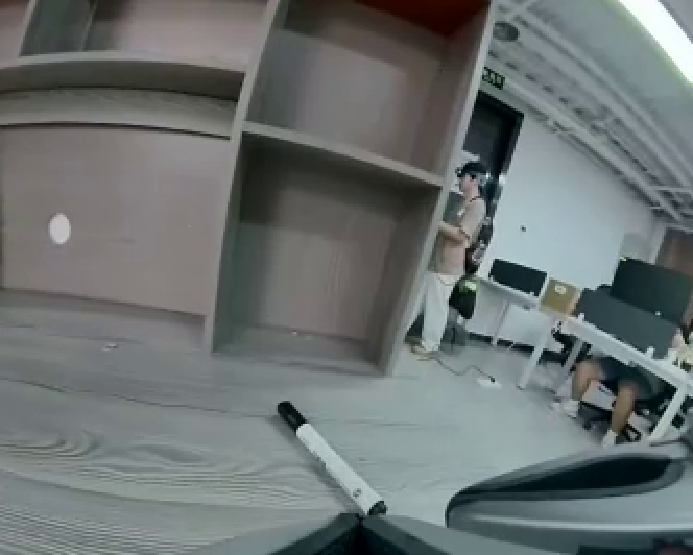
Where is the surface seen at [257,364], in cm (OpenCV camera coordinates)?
(-11.3, 10.6, 37.9)

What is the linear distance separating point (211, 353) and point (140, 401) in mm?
129

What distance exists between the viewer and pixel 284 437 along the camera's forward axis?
0.830ft

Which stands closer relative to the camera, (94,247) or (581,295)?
(94,247)

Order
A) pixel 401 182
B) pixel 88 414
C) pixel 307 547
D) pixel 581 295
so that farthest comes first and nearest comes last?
pixel 581 295 > pixel 401 182 > pixel 88 414 > pixel 307 547

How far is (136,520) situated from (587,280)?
5.187 m

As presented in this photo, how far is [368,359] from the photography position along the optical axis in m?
0.474

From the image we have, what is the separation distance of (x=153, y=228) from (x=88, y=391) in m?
0.286

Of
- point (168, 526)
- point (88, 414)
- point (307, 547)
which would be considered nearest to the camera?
point (307, 547)

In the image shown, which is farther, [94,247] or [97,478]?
[94,247]

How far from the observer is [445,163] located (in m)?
0.405

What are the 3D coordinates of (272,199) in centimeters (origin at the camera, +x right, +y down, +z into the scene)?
(-11.0, -12.0, 48.1)

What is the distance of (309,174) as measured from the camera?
484 millimetres

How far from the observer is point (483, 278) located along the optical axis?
338.1 centimetres

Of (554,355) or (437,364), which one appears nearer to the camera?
(437,364)

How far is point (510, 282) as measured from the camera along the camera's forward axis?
3018 millimetres

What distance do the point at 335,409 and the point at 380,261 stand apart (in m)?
0.282

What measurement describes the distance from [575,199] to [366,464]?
471.2 centimetres

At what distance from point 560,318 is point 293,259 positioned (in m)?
2.477

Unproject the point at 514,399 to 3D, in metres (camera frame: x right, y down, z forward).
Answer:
(1.337, 0.908, 2.147)

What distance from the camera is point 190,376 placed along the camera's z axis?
31.4 centimetres

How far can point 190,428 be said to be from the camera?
233mm

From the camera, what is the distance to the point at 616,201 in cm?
379.7
